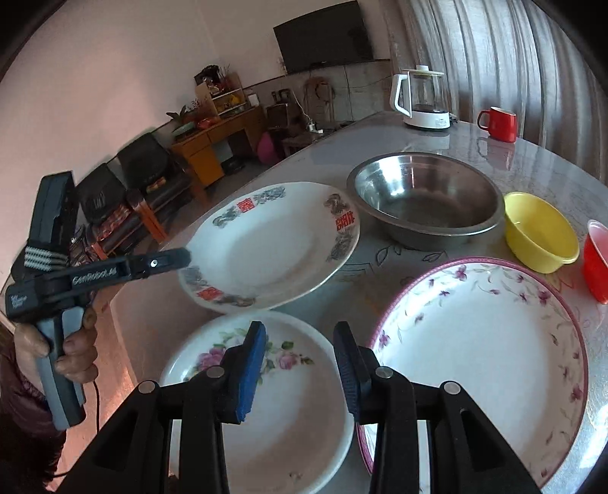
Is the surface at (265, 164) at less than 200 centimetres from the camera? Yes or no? No
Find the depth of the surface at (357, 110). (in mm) 1762 millimetres
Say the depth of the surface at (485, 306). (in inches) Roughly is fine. 5 inches
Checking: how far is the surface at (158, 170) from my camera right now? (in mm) 2098 millimetres
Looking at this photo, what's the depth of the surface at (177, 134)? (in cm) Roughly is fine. 210 centimetres
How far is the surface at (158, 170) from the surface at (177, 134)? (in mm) 471 millimetres
